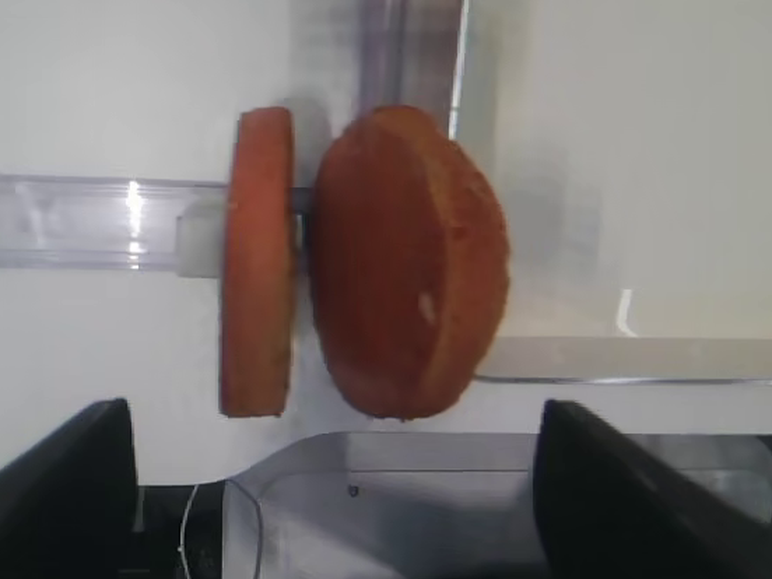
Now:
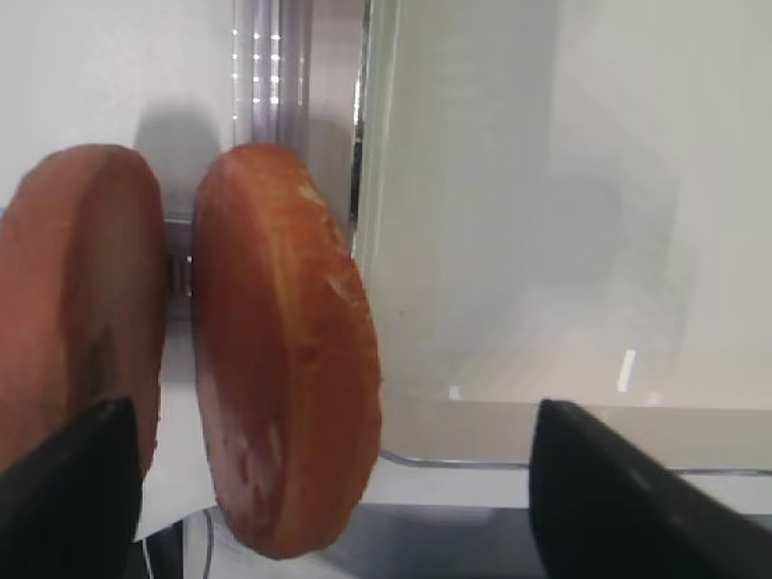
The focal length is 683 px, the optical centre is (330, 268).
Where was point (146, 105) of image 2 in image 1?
[275, 91]
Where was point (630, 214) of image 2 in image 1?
[652, 177]
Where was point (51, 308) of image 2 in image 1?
[281, 200]
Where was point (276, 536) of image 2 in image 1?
[422, 383]
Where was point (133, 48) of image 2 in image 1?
[268, 46]
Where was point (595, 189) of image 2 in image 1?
[625, 156]
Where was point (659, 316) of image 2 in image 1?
[678, 262]
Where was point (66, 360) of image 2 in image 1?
[291, 237]
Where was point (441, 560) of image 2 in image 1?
[466, 546]
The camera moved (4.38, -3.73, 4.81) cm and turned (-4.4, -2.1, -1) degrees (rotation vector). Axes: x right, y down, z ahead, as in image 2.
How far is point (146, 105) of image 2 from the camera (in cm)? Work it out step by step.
Same point in image 1: (275, 91)
Lens distortion: small
Without the rotation = (275, 91) rotated by (4.4, 2.1, 1) degrees = (303, 33)
Disparity in x = 303 − 146 = 157 px
Pixels from centre = 303 − 330 = -27 px
Depth = (focal length × move right − pixels from centre × move ahead) ÷ disparity = (683 × 4.38 − (-27) × 4.81) ÷ 157 = (2991.54 − (-129.87)) ÷ 157 = 3121.41 ÷ 157 = 19.9 cm
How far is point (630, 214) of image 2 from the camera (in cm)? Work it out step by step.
Same point in image 1: (652, 177)
Lens distortion: small
Without the rotation = (652, 177) rotated by (4.4, 2.1, 1) degrees = (690, 127)
Disparity in y = 127 − 214 = -87 px
Pixels from centre = 127 − 268 = -141 px
Depth = (focal length × move down − pixels from centre × move ahead) ÷ disparity = (683 × (-3.73) − (-141) × 4.81) ÷ (-87) = (-2547.59 − (-678.21)) ÷ (-87) = -1869.38 ÷ (-87) = 21.5 cm
